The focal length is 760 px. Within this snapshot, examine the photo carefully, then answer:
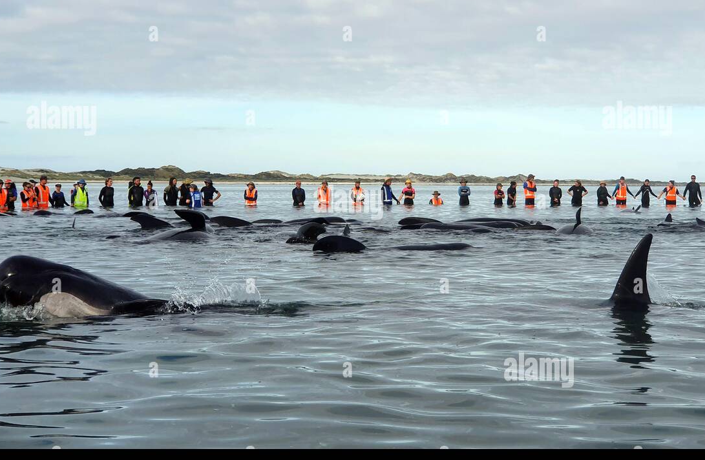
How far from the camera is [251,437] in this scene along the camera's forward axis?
4.97 metres

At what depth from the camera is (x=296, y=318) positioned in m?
9.27

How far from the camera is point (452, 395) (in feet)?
19.4

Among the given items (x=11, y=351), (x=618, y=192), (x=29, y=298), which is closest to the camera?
(x=11, y=351)

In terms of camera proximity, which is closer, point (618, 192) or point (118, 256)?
point (118, 256)

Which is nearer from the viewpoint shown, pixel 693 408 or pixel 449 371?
pixel 693 408

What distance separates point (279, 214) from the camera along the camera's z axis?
3895cm

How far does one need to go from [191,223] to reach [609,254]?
11081 mm

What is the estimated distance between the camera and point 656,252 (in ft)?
60.4

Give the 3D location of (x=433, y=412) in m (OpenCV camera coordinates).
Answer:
(0.58, 1.32, 5.49)

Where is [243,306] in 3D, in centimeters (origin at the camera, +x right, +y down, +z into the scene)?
(-144, 101, 1004)

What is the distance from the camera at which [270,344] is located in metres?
7.71

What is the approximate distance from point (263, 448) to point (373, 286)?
749 centimetres

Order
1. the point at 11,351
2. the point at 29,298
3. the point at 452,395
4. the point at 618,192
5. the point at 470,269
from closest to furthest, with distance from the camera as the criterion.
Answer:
the point at 452,395
the point at 11,351
the point at 29,298
the point at 470,269
the point at 618,192

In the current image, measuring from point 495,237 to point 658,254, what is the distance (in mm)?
5375

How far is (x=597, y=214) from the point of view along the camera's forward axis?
133ft

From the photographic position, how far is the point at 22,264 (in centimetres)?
884

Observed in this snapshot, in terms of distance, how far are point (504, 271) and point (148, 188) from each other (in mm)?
32890

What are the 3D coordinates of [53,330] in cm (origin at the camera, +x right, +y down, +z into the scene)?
(-321, 108, 816)

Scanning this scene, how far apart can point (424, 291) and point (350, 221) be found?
59.5ft

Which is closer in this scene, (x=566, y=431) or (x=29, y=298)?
(x=566, y=431)

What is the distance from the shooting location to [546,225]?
25459 millimetres

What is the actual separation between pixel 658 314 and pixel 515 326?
203 cm
